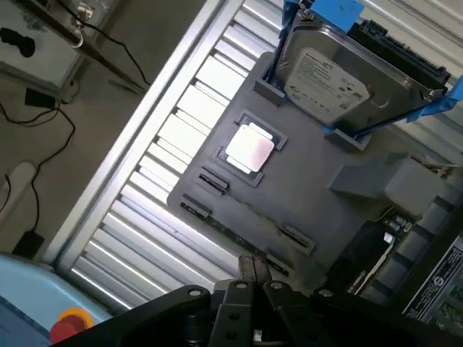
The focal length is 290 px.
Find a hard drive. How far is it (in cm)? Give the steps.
Position in the image: (357, 79)
Edge pixels: (289, 33), (407, 111)
Apparent span = √((407 - 289)² + (111 - 33)²) = 141 px
Actual span ≈ 9.7 cm
Distance = focal length · actual span / apparent span = 290 · 9.7 / 141 = 20.0 cm
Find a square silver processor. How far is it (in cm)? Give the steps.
Position in the image: (251, 146)
Edge pixels: (237, 167), (262, 129)
Apparent span = √((262 - 237)² + (167 - 129)²) = 45 px
Actual span ≈ 4.9 cm
Distance = focal length · actual span / apparent span = 290 · 4.9 / 45 = 31.6 cm
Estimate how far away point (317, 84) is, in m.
0.234
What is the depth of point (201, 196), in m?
0.320
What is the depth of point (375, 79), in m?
0.182
